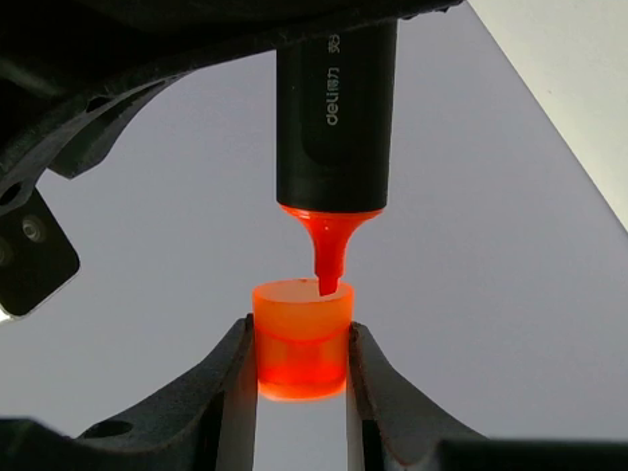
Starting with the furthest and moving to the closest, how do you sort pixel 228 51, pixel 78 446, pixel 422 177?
1. pixel 422 177
2. pixel 228 51
3. pixel 78 446

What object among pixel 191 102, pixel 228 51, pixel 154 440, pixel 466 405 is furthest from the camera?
pixel 191 102

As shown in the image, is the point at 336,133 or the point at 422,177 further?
the point at 422,177

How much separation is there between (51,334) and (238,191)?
30.2 cm

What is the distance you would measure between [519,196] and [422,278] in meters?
0.16

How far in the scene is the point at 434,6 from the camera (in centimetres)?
10.4

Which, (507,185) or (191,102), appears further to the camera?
(191,102)

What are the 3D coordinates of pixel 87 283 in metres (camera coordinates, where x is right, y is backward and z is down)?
(-0.291, -0.680, 0.063)

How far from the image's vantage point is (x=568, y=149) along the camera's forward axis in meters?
0.64

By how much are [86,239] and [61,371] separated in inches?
6.69

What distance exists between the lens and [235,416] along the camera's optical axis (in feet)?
0.32

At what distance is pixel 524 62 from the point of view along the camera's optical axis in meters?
0.63

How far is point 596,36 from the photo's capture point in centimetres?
48.6

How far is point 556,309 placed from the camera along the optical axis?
61.1 centimetres

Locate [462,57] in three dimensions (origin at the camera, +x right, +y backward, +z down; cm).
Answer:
(18.8, -67.3, -22.5)

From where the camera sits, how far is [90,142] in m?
0.15

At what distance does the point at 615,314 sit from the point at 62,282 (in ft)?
2.02

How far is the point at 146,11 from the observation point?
0.11 meters

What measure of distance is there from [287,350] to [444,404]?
530mm

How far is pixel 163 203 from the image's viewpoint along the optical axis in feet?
2.25

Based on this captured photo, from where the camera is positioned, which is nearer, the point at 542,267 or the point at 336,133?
the point at 336,133

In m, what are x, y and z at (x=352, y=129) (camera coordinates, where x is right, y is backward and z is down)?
(0.009, -0.120, -0.024)

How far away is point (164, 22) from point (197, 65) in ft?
0.03
